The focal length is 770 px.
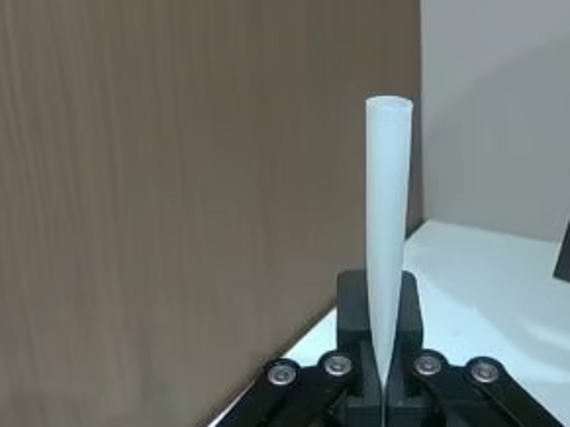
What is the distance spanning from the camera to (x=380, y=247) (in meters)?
0.154

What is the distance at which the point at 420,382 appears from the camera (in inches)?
6.13

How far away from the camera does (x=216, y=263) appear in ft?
1.780

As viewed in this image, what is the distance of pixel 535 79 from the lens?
2.326 ft

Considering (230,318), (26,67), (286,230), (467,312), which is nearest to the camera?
(26,67)

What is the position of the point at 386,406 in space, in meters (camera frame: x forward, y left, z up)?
(0.158, -0.021, -0.038)

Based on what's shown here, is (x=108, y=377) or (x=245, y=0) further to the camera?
(x=245, y=0)

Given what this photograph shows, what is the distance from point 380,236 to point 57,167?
29.1 centimetres

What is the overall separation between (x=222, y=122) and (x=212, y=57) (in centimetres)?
4.5

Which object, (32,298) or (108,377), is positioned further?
(108,377)

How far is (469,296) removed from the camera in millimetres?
701

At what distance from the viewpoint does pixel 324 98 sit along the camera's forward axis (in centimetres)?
62.1

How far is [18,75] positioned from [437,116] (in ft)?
1.639

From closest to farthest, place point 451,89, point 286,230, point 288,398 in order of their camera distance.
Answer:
1. point 288,398
2. point 286,230
3. point 451,89

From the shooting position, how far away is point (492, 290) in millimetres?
705

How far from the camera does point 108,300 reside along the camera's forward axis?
1.512 feet

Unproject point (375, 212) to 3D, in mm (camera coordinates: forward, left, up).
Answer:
(152, -18, 0)

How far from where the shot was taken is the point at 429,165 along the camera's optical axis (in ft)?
2.675

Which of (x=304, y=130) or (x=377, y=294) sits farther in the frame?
(x=304, y=130)

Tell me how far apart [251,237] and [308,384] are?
41.9 centimetres

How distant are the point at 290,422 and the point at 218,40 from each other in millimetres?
378

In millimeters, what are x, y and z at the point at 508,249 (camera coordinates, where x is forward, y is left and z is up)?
(778, -228, -37)

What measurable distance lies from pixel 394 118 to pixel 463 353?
51.0 cm
